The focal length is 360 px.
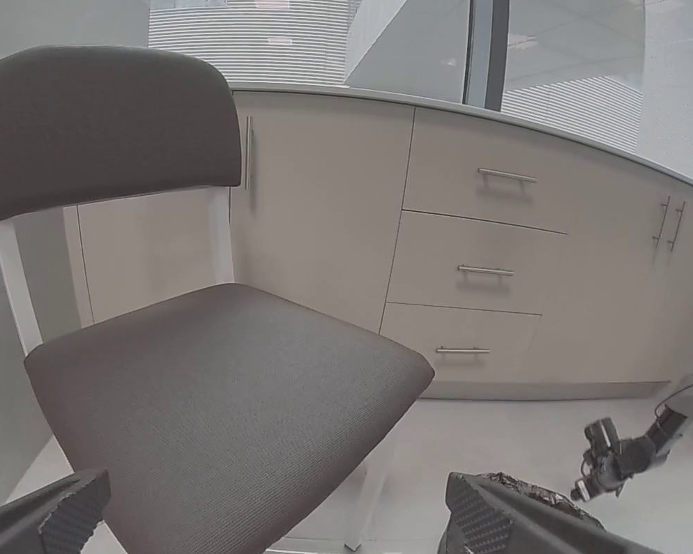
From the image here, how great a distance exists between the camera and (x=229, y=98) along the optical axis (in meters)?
0.515

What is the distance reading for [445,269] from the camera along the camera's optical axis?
86.8 cm

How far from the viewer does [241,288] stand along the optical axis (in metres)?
0.565

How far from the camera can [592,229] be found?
2.865ft

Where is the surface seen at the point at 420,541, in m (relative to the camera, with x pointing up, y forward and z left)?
(-0.523, 0.623, -0.171)

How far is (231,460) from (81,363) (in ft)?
0.700

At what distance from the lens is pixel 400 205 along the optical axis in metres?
0.799

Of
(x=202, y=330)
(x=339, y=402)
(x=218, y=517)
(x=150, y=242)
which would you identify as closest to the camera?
(x=218, y=517)

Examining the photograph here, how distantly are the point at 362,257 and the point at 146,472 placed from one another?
0.673 metres

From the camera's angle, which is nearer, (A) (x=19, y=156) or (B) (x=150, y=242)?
(A) (x=19, y=156)

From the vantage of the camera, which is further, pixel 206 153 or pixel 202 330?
pixel 206 153

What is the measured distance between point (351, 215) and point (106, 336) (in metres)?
0.560

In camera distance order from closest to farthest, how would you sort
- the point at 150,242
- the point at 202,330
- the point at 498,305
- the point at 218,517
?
the point at 218,517, the point at 202,330, the point at 150,242, the point at 498,305

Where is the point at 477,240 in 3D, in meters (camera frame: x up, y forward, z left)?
(0.088, 0.849, -0.311)

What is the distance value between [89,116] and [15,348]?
545 mm

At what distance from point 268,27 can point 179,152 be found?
3.096 feet

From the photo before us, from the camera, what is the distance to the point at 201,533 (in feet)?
0.591

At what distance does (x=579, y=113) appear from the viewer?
1240 mm

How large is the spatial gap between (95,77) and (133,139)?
92 millimetres

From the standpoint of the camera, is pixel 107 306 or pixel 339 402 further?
pixel 107 306

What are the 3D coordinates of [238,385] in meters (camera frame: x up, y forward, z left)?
(-0.106, 0.330, 0.103)

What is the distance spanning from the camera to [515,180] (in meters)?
0.809

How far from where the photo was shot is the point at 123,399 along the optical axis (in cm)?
27.6
